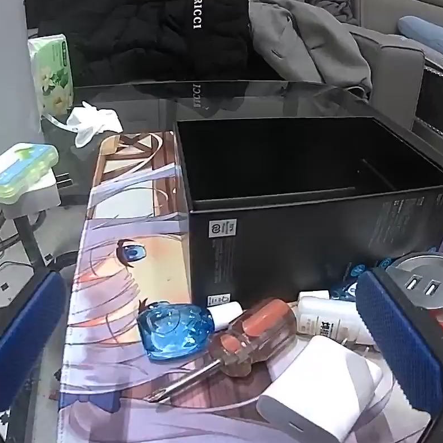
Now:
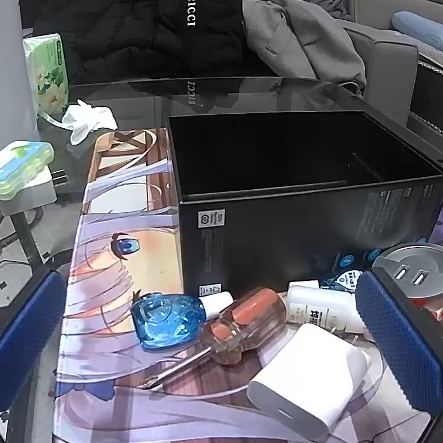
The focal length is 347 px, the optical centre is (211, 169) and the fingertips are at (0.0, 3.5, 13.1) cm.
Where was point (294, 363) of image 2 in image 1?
[305, 374]
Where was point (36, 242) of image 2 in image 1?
[39, 244]
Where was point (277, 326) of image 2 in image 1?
[287, 337]
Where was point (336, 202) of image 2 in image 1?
[348, 212]
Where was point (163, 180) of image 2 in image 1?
[170, 185]
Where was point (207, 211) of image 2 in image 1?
[218, 221]
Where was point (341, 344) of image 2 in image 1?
[352, 355]
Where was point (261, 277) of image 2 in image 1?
[271, 287]
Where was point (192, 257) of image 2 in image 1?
[200, 266]
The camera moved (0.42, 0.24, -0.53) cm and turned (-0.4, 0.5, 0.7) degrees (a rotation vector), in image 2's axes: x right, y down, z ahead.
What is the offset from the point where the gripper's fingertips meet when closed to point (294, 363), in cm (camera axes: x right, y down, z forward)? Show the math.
In image 1: (305, 374)
Lens distortion: too large to triangulate
Depth by eye ≈ 13.1 cm
Right of the camera ≈ 3.6 cm
Down from the camera ≈ 8.4 cm
Offset = (right, down, depth) - fingertips = (3.6, 8.4, 13.1) - (0.0, 3.5, 13.1) = (3.6, 4.9, 0.0) cm
Between the fingers? no
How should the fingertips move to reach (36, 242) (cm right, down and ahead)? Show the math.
In image 1: (39, 244)
Lens distortion: too large to triangulate
Depth by eye ≈ 23.7 cm
Right of the camera ≈ -13.4 cm
Down from the camera ≈ 5.6 cm
Offset = (right, down, depth) - fingertips = (-13.4, 5.6, 23.7) - (0.0, 3.5, 13.1) = (-13.4, 2.1, 10.6) cm
Between the fingers? no
